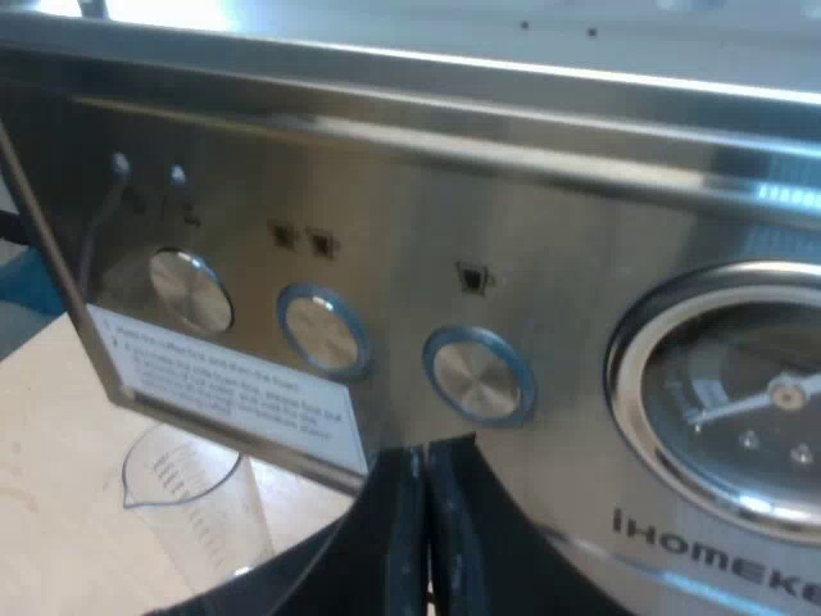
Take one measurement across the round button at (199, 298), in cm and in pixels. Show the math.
True size ≈ 1.9 cm
Edge pixels: (155, 254), (227, 326)
Size in pixels = sqrt((227 - 155)^2 + (326 - 254)^2) = 102 px
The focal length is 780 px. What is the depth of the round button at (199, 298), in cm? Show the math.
Distance = focal length * true size / size in pixels = 780 * 1.9 / 102 = 14.5 cm
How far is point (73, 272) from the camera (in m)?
0.168
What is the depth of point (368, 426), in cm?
15.0
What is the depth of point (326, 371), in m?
0.145
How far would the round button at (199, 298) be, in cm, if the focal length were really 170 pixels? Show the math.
Distance = focal length * true size / size in pixels = 170 * 1.9 / 102 = 3.2 cm
